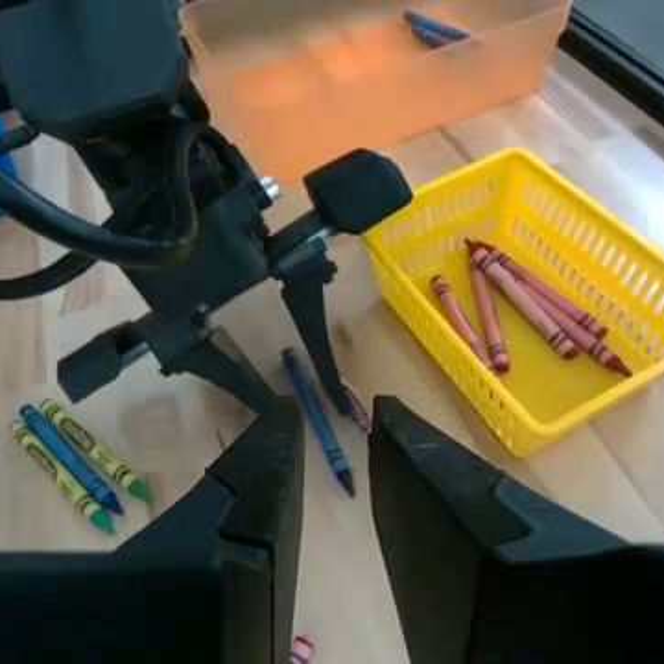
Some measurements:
Determine the left-right offset of the yellow bin at (504, 203) from the fingertips. (in centimeters)

Right 11.7 cm

How far apart sideways are the gripper tips and the green crayon at (28, 441), and in what direction in centimeters?

Left 15.1 cm

What is the projected distance from the fingertips to the green crayon at (28, 441) along the approach direction in centimeters?

18.4 cm

How far away along the pointing direction is the yellow bin at (504, 203) from the gripper fingertips in centimeters?

26.4 cm

